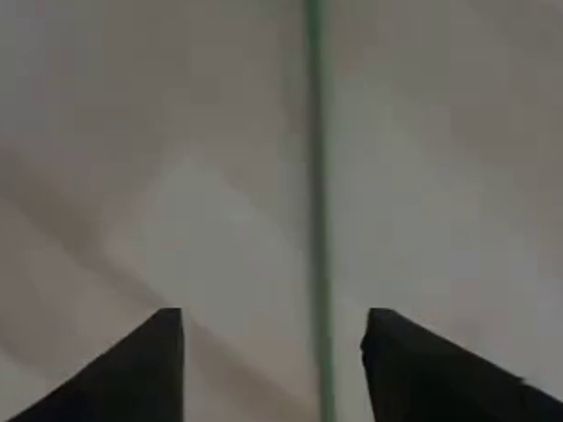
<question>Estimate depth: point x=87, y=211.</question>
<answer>16.3 centimetres</answer>
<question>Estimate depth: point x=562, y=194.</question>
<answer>17.7 centimetres</answer>
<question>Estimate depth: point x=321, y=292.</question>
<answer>18.3 centimetres</answer>
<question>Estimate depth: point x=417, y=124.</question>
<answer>16.3 centimetres</answer>
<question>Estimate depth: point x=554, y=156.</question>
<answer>17.1 centimetres</answer>
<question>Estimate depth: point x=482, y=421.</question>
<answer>6.9 centimetres</answer>
